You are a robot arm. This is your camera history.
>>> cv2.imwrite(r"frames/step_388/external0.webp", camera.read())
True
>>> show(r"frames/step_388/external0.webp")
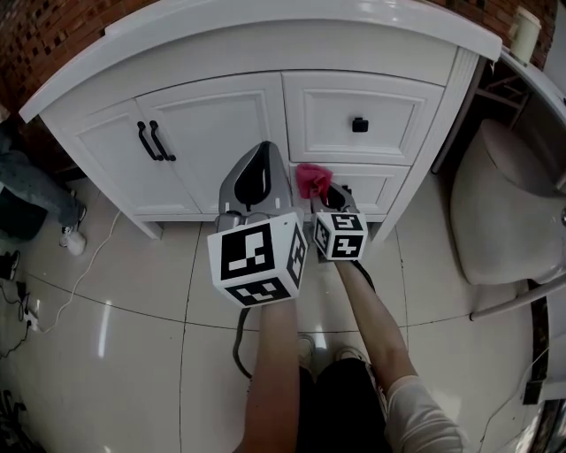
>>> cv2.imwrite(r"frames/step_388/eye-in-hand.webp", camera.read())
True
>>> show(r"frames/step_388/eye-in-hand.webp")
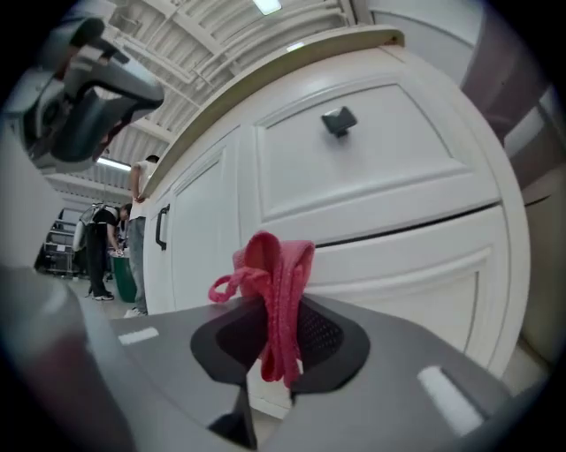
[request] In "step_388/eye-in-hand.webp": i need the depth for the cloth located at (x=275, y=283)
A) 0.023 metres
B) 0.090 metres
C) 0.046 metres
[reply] B) 0.090 metres
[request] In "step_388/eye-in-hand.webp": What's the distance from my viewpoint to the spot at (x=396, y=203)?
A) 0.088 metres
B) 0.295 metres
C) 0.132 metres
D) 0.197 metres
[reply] A) 0.088 metres
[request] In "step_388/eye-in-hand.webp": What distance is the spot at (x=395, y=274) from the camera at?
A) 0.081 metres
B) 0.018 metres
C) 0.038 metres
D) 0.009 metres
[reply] A) 0.081 metres
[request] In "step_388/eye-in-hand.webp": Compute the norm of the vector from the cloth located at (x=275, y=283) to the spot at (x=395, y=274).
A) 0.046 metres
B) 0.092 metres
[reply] B) 0.092 metres
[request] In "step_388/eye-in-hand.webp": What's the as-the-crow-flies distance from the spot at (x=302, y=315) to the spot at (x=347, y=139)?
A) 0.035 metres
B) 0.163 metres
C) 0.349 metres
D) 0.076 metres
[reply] B) 0.163 metres
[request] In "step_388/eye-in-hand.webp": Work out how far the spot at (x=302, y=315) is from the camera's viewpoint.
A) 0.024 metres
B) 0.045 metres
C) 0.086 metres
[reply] C) 0.086 metres
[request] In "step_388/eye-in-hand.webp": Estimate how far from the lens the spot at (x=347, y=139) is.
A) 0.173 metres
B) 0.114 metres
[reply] B) 0.114 metres
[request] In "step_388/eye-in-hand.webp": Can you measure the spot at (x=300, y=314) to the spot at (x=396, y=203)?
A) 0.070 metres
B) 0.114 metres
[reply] B) 0.114 metres
